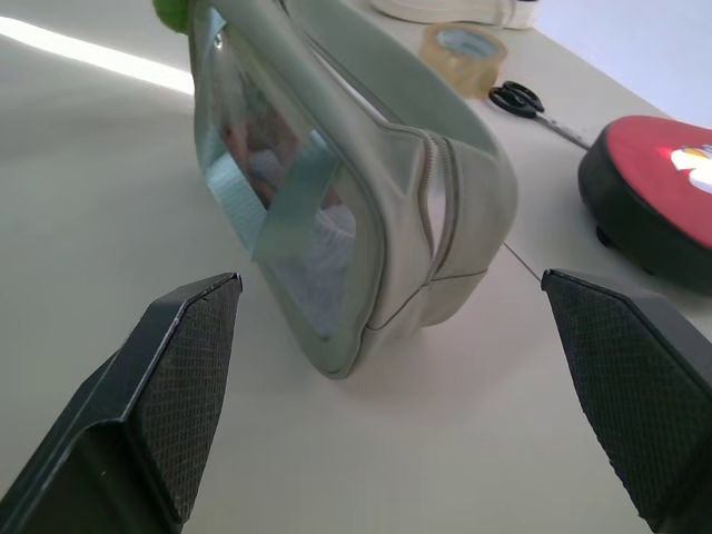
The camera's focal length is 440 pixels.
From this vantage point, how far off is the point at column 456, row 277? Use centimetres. 22.8 centimetres
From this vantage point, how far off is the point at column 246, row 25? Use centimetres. 20.8 centimetres
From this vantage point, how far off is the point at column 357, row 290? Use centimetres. 19.8 centimetres
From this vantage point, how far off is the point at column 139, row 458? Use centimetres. 5.8 centimetres
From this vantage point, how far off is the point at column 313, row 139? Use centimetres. 18.5 centimetres
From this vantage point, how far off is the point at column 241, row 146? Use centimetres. 26.8 centimetres
